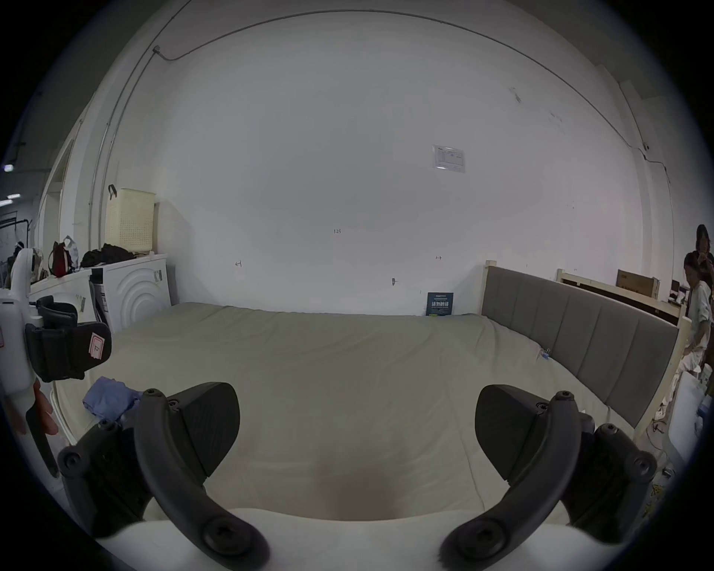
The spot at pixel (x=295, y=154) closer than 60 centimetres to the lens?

No.

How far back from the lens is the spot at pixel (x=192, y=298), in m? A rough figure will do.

Its depth is about 1.27 metres.

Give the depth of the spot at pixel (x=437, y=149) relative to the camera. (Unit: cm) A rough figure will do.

Roughly 108 centimetres from the viewpoint.

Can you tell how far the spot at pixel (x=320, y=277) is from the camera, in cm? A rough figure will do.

That's 124 centimetres.

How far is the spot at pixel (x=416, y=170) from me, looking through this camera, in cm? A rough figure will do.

Approximately 111 centimetres.

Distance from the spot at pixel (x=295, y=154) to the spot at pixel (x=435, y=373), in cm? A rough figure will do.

Around 134 centimetres.

